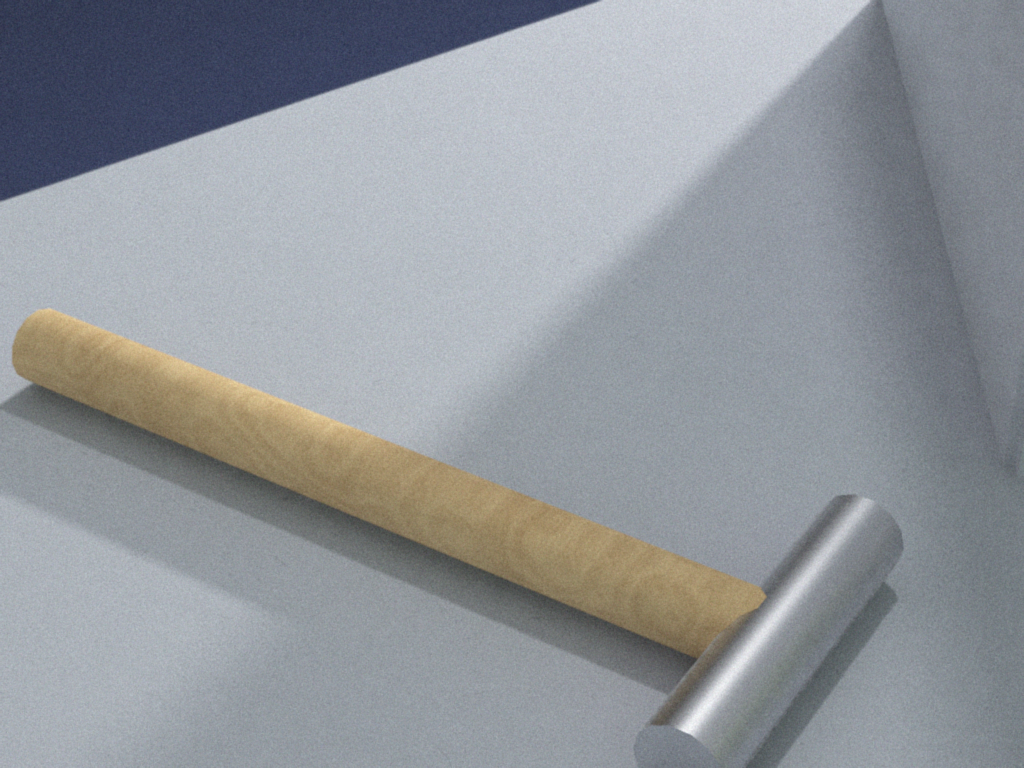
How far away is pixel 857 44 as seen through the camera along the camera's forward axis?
2.910ft

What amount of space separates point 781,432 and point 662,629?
0.387ft

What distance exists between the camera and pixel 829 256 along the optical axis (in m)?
0.747

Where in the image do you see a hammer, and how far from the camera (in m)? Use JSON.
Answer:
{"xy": [517, 537], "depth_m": 0.585}

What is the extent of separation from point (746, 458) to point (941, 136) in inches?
7.24

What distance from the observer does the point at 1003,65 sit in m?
0.654

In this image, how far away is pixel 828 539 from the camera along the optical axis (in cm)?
57.6

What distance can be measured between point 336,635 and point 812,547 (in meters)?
0.137

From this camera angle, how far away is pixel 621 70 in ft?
2.850

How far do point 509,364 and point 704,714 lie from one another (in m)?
0.201

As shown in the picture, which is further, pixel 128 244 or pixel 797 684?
pixel 128 244

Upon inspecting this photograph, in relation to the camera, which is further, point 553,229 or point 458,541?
point 553,229

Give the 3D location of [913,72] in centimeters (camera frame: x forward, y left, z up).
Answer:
(83.1, -16.2, 12.6)

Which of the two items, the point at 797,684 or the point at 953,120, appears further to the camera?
the point at 953,120

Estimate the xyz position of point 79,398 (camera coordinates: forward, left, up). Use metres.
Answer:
(0.664, 0.140, -0.005)

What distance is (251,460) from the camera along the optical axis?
24.74 inches

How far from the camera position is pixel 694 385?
682 millimetres

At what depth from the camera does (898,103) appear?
0.843 meters
